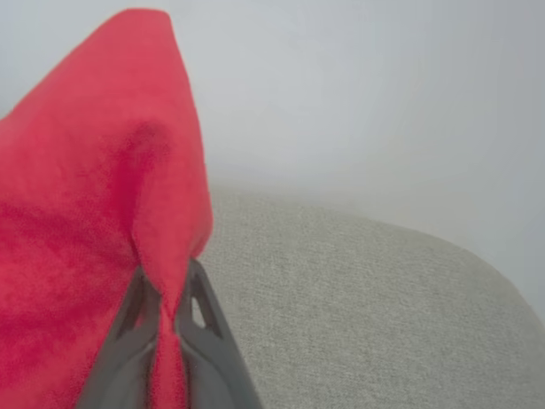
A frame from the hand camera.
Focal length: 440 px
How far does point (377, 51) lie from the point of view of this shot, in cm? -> About 41.7 cm
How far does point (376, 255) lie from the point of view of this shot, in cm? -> About 32.5 cm
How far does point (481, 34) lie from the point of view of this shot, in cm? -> About 41.8 cm
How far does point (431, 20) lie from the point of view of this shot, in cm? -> About 40.7 cm
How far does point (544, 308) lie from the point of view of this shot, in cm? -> About 62.4 cm
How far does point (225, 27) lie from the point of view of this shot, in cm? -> About 39.1 cm
